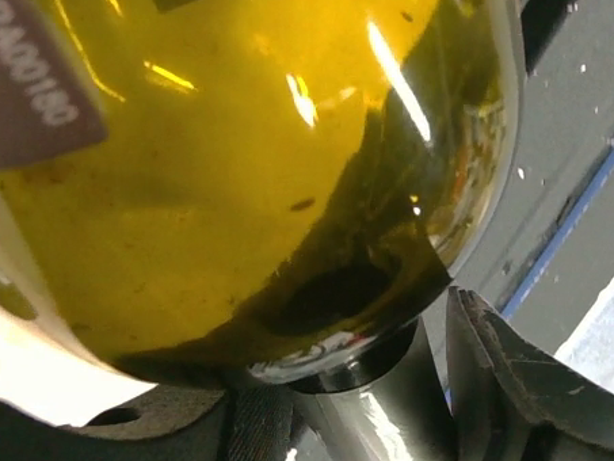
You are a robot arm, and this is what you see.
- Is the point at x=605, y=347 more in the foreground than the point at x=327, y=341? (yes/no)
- no
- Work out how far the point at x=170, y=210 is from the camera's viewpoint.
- About 7.3 cm.
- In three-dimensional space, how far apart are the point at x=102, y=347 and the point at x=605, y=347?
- Estimated: 27.7 cm.
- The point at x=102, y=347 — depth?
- It's 8.2 cm away.
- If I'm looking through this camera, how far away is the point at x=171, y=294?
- The depth is 7.8 cm.
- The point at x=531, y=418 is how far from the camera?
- I'd estimate 7.0 cm.
